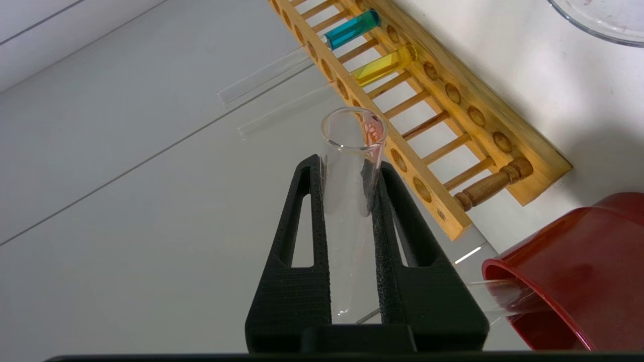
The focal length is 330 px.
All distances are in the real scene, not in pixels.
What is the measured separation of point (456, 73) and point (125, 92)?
631 mm

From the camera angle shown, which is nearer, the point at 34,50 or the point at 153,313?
the point at 153,313

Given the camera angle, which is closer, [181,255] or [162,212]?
[181,255]

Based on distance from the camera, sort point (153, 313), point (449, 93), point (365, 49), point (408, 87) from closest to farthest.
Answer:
point (449, 93) → point (365, 49) → point (408, 87) → point (153, 313)

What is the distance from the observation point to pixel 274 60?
1.974 feet

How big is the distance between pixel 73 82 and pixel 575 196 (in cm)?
85.8

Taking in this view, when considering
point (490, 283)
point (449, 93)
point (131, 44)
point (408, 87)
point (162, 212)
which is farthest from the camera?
point (131, 44)

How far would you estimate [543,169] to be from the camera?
225 millimetres

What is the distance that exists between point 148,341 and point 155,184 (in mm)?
242

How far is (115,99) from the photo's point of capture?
0.639 m

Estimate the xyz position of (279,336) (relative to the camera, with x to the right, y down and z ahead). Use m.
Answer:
(-0.008, 0.033, 0.067)

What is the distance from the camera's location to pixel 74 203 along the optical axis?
0.560m

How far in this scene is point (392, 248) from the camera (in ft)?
0.287

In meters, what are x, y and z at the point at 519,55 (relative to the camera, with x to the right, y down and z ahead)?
(0.129, -0.079, 0.207)

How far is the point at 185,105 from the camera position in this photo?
600 millimetres

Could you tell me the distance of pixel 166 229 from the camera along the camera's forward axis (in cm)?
51.3

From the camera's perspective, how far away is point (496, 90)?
243mm

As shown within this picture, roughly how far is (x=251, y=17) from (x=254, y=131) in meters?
0.269

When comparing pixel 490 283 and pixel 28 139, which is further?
pixel 28 139

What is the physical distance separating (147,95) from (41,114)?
0.774 ft

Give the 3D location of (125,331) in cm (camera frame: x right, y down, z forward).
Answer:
(-27.9, 22.0, 46.2)

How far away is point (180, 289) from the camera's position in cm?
47.1

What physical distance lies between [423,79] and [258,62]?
1.280 ft
